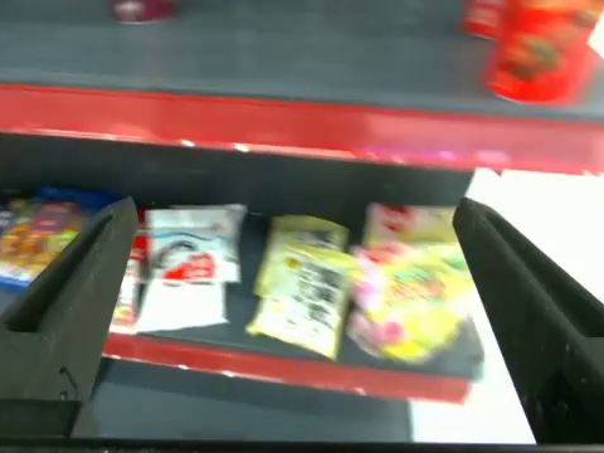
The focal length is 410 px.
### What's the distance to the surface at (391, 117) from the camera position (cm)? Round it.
Depth: 30 cm.

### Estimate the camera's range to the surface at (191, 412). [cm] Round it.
I'd estimate 90 cm.

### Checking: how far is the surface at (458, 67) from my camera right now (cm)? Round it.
Looks like 36 cm.

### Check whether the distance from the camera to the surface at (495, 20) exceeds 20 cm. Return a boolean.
True

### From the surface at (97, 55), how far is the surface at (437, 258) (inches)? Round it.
Estimated: 17 in.

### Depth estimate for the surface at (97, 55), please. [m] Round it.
Roughly 0.36 m from the viewpoint.

